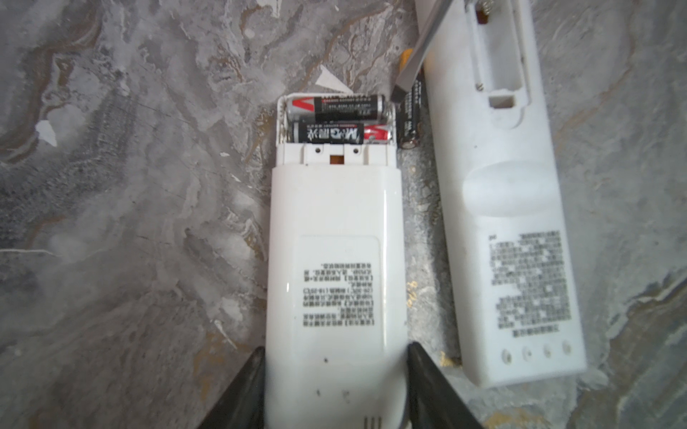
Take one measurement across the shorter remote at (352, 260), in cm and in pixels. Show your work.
Real span ≈ 5.2 cm
Edge pixels: (268, 260), (404, 260)
Apparent span = 404 − 268 = 136 px
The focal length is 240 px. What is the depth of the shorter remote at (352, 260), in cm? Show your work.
Depth = focal length × real span / apparent span = 240 × 5.2 / 136 = 9.2 cm
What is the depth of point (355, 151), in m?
0.100
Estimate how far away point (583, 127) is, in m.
0.127
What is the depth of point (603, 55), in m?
0.131
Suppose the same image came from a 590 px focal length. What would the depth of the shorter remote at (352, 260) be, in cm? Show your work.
Depth = focal length × real span / apparent span = 590 × 5.2 / 136 = 22.6 cm
